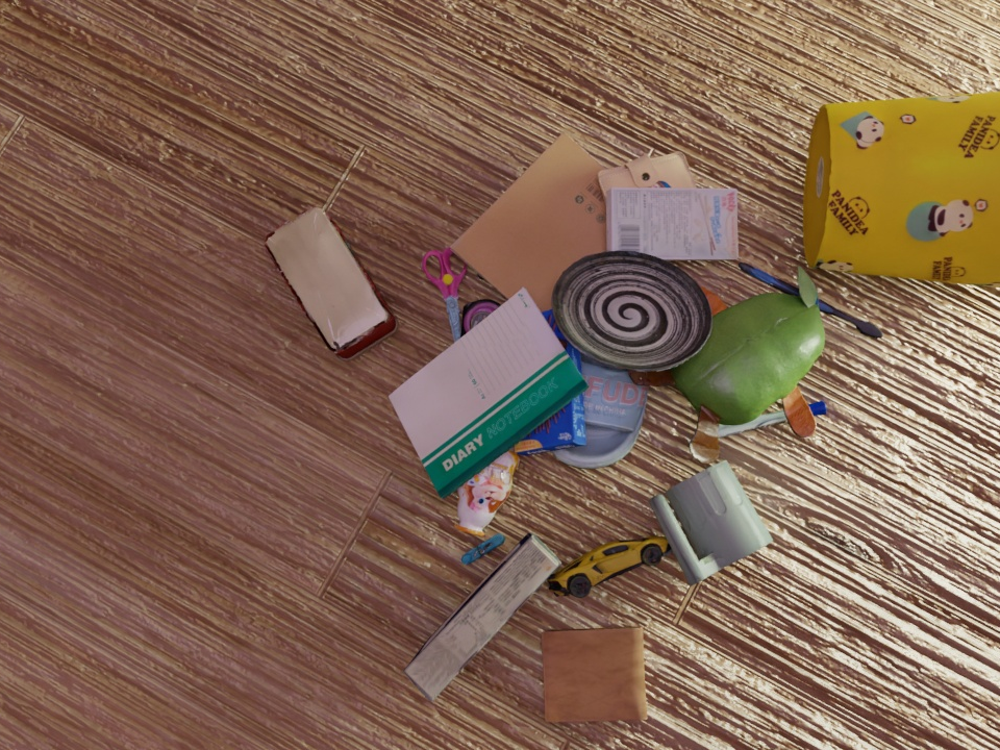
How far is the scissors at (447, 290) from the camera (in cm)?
114.4
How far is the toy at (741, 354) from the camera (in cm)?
108.4
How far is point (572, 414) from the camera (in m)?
1.060
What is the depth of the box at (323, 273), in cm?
111.8
